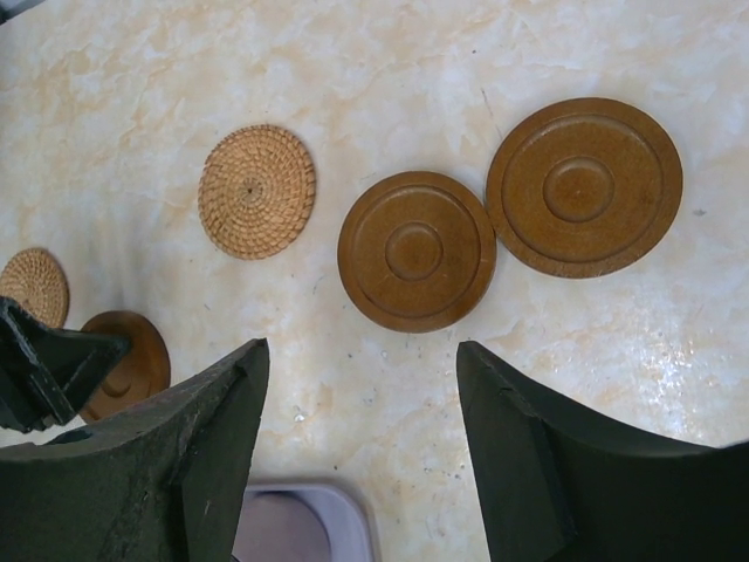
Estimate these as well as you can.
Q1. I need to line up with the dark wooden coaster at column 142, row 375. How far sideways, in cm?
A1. 19.3 cm left, roughly.

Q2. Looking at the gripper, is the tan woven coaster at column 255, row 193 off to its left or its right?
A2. It's left for the tan woven coaster at column 255, row 193.

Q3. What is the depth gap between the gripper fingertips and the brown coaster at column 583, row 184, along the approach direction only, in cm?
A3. Approx. 14.4 cm.

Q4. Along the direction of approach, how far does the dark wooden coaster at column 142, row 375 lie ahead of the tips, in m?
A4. Something like 0.110 m.

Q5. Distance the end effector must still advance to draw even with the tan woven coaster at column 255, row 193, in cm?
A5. 20.4 cm.

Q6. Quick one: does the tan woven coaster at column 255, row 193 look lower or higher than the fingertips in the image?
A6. In the image, the tan woven coaster at column 255, row 193 appears higher than the fingertips.

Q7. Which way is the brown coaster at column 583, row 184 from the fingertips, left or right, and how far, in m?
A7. Something like 0.131 m right.

